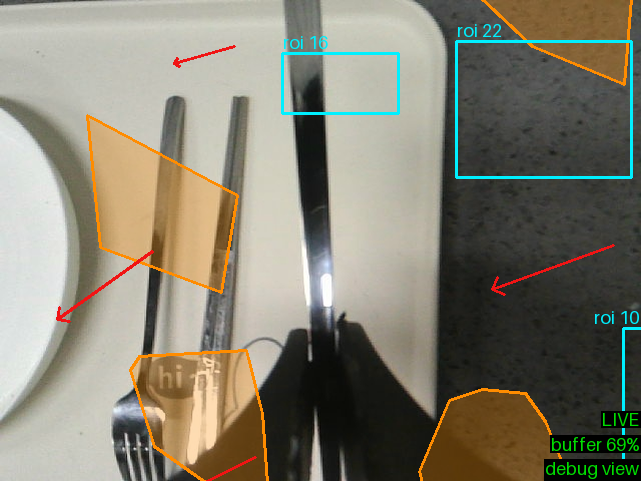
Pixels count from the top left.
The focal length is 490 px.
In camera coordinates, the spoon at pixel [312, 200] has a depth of 9.1 cm.
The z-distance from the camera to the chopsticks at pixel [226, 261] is 22.8 cm.
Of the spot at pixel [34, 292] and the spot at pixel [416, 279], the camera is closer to the spot at pixel [416, 279].
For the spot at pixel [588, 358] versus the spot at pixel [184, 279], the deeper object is the spot at pixel [184, 279].
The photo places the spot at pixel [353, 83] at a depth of 23.2 cm.
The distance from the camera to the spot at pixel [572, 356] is 19.6 cm.
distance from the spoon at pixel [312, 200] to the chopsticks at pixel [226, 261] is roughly 14.4 cm
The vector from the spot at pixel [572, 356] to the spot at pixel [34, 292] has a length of 24.4 cm.
